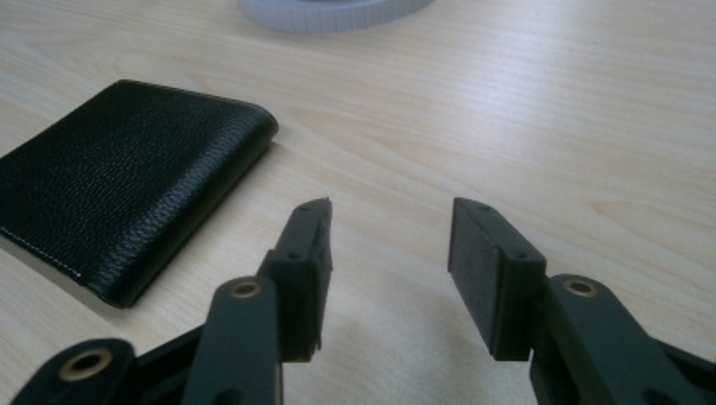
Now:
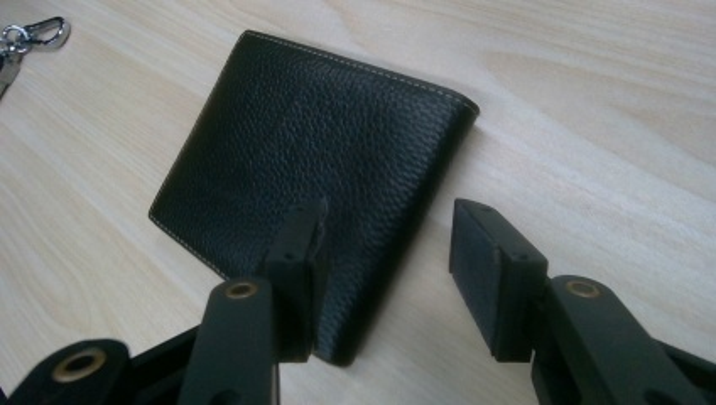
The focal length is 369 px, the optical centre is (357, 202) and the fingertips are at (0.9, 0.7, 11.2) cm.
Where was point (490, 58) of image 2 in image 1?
[296, 111]
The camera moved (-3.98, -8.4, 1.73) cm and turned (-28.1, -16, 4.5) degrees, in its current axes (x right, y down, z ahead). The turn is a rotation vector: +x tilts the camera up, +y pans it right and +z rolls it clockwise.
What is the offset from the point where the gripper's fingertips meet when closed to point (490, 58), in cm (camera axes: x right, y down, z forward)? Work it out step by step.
In image 1: (296, 111)
Lens distortion: small
With the camera's turn undone = (296, 111) rotated by (28.1, 16, -4.5) degrees = (382, -125)
Shift in y = -125 − 58 = -183 px
Pixels from centre = -125 − 202 = -327 px
Depth = (focal length × move down − pixels from centre × move ahead) ÷ shift = (369 × (-8.4) − (-327) × 1.73) ÷ (-183) = (-3099.6 − (-565.71)) ÷ (-183) = -2533.89 ÷ (-183) = 13.8 cm
Right of the camera = (x − centre x) × depth ÷ focal length = (490 − 357) × 13.8 ÷ 369 = 5.0 cm
Down from the camera = (y − centre y) × depth ÷ focal length = (58 − 202) × 13.8 ÷ 369 = -5.4 cm
From the fingertips = (right, down, depth) − fingertips = (5.0, -5.4, 13.8) − (0.9, 0.7, 11.2) = (4.1, -6.1, 2.6) cm
Would the fingertips close on that exact spot? no
